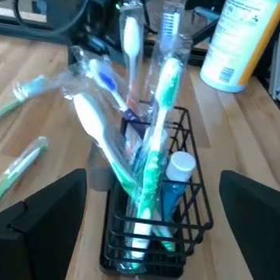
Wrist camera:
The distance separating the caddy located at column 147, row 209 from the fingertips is 10.1 cm.
